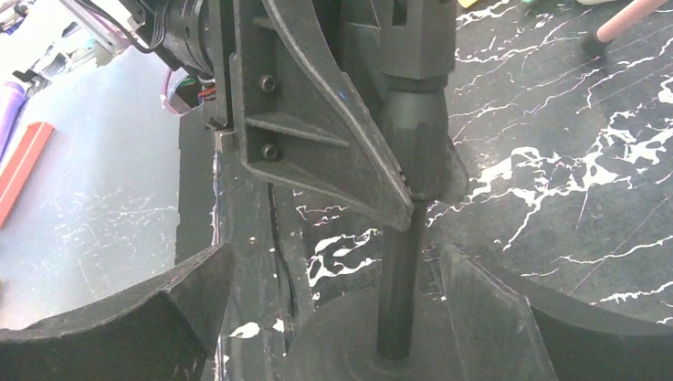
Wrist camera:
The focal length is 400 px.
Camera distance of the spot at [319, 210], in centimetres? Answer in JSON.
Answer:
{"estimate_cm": 38}
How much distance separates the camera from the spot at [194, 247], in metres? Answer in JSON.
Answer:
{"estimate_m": 0.42}
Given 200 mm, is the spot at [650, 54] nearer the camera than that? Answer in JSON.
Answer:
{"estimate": false}
